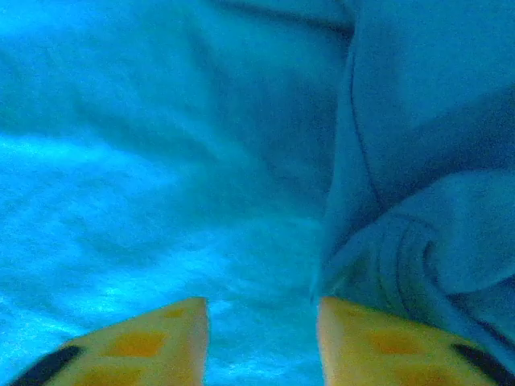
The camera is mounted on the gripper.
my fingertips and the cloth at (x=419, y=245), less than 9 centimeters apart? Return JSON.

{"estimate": true}

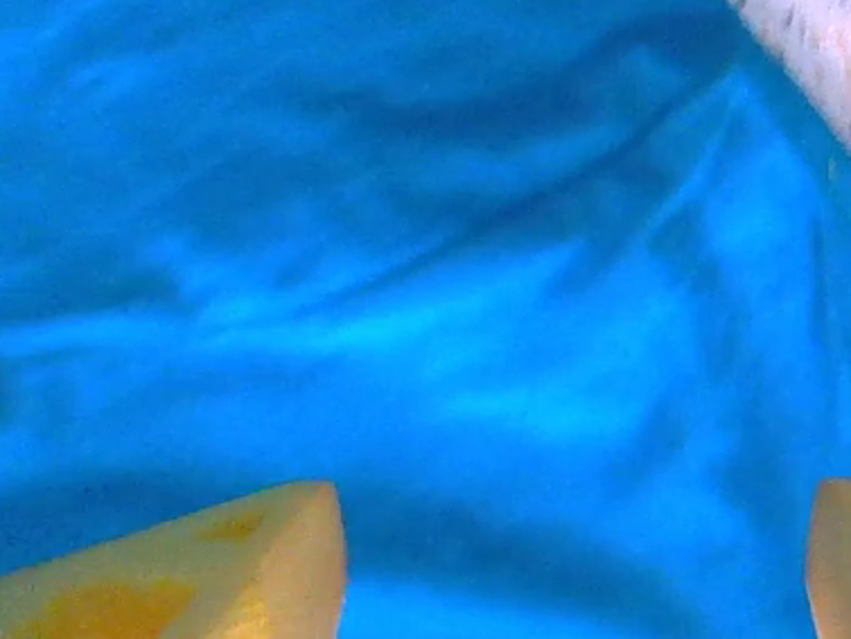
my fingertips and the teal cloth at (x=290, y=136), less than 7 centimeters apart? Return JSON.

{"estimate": false}

